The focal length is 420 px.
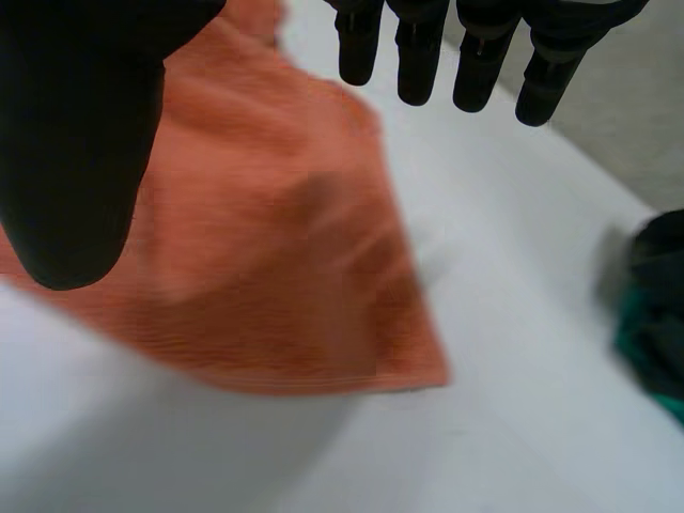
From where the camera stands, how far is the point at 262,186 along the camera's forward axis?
266 mm

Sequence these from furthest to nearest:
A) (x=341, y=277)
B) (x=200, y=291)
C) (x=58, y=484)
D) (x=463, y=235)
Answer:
(x=463, y=235) → (x=341, y=277) → (x=200, y=291) → (x=58, y=484)

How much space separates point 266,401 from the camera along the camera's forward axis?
176 mm

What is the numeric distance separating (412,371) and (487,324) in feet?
0.263

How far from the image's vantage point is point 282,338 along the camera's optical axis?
201mm

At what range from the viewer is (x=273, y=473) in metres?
0.160

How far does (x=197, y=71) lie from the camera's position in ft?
1.026

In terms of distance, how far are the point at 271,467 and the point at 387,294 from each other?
0.119 m

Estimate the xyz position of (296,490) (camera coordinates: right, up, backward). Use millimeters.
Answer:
(-16, -91, -160)

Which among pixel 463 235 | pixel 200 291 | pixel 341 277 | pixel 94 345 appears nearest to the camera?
pixel 94 345

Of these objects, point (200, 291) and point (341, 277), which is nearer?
point (200, 291)

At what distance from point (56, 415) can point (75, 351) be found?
24 millimetres

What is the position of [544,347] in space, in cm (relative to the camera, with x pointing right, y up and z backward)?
(14.0, -6.5, -28.5)

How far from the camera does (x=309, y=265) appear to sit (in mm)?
237

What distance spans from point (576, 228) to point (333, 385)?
0.372 metres

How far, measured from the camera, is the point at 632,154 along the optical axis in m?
0.591

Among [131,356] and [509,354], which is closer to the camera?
[131,356]

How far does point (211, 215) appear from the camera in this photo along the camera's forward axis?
233mm

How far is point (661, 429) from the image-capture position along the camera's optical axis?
0.286 meters

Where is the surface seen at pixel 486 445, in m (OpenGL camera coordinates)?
(0.076, -0.098, -0.213)

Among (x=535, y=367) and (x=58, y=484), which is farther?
(x=535, y=367)

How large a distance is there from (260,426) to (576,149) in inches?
25.35

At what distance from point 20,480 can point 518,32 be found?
721 mm
